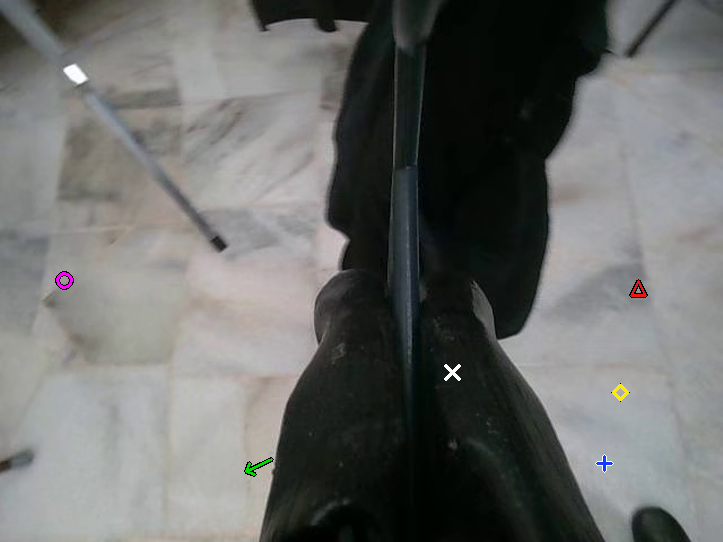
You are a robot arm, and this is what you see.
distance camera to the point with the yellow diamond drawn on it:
76.0 centimetres
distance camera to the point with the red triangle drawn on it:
82.8 centimetres
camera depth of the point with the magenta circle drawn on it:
97.1 centimetres
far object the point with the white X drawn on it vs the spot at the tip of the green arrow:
the spot at the tip of the green arrow
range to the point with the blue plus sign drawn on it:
72.0 centimetres
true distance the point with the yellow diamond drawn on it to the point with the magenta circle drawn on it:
109.9 centimetres
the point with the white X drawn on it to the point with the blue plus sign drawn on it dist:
80.6 centimetres
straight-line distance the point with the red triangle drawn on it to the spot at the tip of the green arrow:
76.7 centimetres
